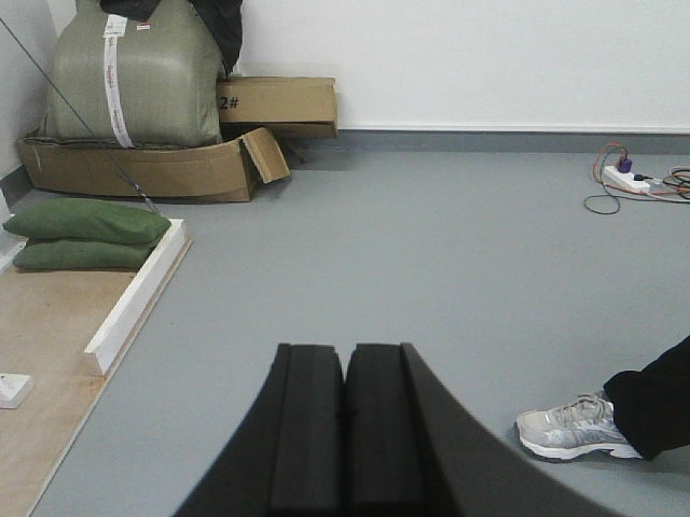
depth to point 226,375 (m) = 1.34
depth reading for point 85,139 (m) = 1.95
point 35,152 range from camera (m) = 2.04
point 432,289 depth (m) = 1.63
